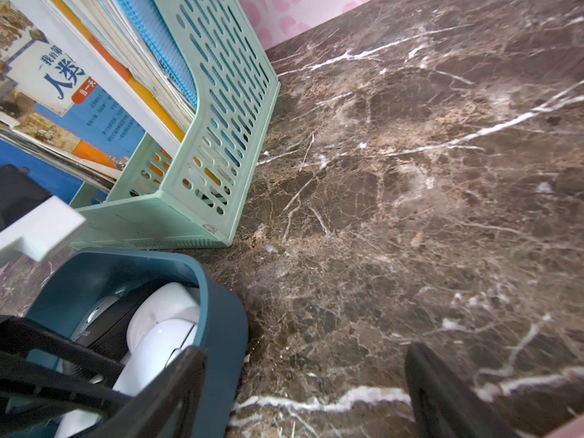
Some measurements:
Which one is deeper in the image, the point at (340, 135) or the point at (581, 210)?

The point at (340, 135).

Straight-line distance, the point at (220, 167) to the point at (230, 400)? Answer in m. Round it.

~0.19 m.

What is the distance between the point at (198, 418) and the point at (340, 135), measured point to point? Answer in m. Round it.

~0.25 m.

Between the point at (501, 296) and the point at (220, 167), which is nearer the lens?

The point at (501, 296).

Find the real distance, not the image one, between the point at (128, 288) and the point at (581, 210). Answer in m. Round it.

~0.41 m.

